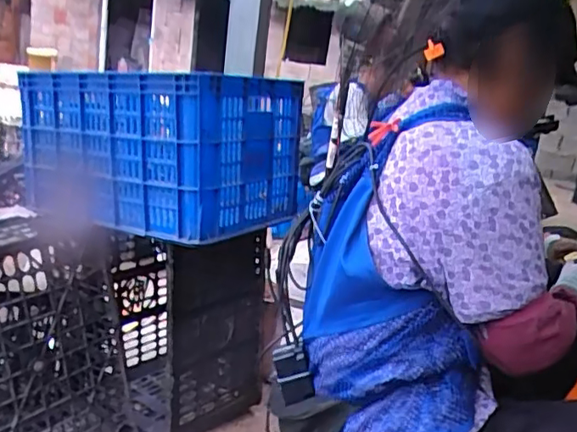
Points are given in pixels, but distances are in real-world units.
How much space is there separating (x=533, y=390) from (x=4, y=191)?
1.31 m

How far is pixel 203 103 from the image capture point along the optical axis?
39.42 inches

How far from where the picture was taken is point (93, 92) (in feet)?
3.67

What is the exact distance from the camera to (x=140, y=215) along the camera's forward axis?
3.676 feet

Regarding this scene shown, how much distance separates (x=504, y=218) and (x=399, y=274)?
0.491 feet

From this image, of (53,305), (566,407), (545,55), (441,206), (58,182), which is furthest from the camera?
(58,182)

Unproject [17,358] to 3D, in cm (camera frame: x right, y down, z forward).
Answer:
(-50.3, 26.5, 106.2)

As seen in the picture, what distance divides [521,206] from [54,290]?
2.815 feet

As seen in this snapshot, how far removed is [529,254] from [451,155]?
0.16 meters

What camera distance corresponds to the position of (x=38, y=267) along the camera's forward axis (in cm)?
107.8

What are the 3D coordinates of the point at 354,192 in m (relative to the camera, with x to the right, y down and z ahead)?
(0.095, -0.034, 0.831)

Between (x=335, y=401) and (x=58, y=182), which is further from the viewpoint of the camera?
(x=58, y=182)

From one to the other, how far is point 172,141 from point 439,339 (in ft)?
1.86

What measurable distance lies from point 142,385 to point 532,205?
1.15 m

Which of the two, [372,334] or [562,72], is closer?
[372,334]

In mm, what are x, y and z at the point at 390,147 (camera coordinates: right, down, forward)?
(143, -96, 801)

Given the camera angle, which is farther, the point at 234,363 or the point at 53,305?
the point at 234,363

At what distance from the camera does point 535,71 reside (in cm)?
91.0

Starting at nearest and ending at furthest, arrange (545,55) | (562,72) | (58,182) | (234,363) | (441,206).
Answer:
(441,206)
(545,55)
(562,72)
(58,182)
(234,363)

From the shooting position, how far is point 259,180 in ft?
3.89

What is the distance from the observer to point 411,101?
872 mm

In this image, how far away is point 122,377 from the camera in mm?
1251

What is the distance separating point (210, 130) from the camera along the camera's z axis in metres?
1.08
